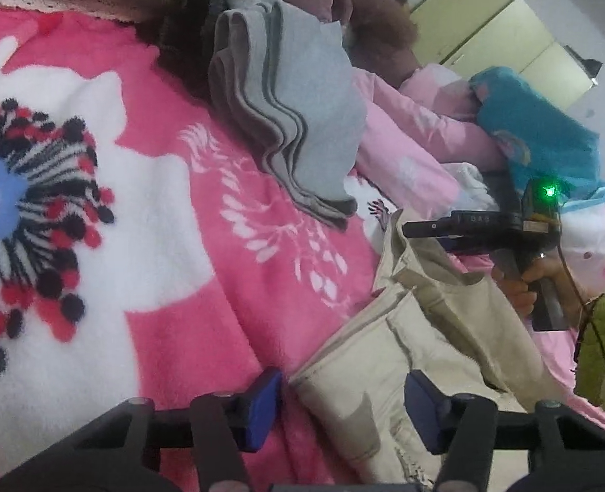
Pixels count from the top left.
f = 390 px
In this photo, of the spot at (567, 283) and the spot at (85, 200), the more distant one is the spot at (567, 283).
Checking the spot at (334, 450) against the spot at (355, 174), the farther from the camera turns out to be the spot at (355, 174).
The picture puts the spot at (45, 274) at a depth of 11.9 centimetres.
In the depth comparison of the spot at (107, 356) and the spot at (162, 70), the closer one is the spot at (107, 356).
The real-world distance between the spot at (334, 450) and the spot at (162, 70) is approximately 32.4 centimetres.
